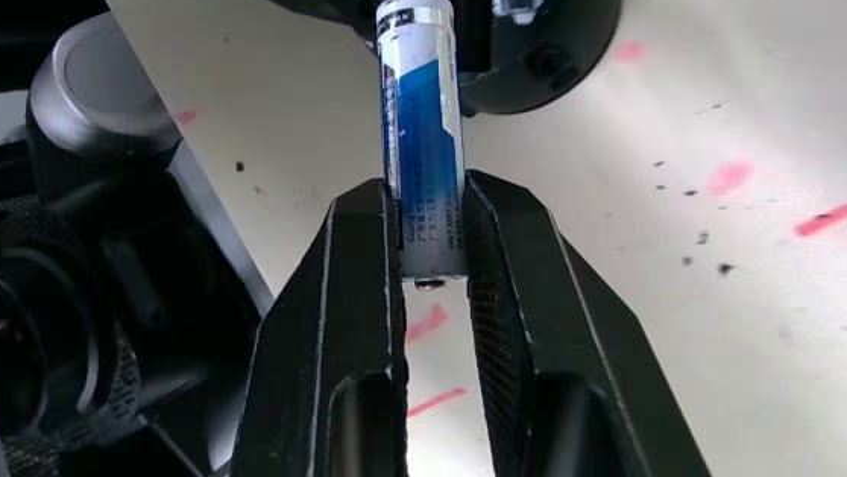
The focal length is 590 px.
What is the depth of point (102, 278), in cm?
31.2
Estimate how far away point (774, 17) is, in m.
0.125
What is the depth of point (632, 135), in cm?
14.0
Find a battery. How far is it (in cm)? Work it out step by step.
Position in the image: (421, 146)
Opposite edges: (382, 139), (459, 134)
Apparent span = sqrt((459 - 382)^2 + (139 - 134)^2) = 77 px
Real span: about 1.2 cm
Depth = focal length * real span / apparent span = 590 * 1.2 / 77 = 9.2 cm
